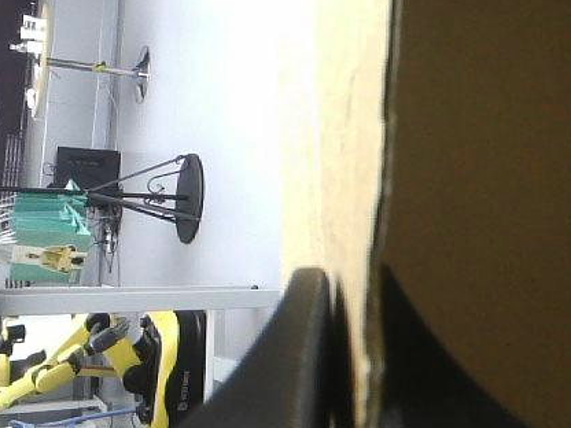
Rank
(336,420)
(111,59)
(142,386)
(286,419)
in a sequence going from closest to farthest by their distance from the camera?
(286,419) < (336,420) < (142,386) < (111,59)

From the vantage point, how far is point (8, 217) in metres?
3.01

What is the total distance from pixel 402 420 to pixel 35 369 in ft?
9.79

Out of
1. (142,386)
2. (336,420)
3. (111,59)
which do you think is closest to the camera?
(336,420)

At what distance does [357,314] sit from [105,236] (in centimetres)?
459.3

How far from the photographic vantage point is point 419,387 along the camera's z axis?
8.0 centimetres

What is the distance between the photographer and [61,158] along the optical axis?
442.2 cm

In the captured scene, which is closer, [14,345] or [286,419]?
[286,419]

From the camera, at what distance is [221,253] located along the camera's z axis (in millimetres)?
2924

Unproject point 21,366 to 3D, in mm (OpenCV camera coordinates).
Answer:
(-1073, 615, 2990)

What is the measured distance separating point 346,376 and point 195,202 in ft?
10.25

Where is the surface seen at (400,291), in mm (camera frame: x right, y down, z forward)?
(18, 12, 105)

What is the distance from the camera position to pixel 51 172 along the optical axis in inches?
173.16

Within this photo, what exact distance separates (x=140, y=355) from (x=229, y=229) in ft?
2.26

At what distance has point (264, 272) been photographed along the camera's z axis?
2.56 m

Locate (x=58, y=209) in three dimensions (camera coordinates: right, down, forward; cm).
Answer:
(-98.7, -2.9, 308.7)

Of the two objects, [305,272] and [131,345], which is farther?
[131,345]

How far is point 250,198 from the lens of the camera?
106.46 inches

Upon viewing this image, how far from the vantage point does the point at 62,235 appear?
9.787 feet

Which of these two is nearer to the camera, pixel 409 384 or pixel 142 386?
pixel 409 384

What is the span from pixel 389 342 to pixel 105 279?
462.5cm

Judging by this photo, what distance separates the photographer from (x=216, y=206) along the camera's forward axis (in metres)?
3.01
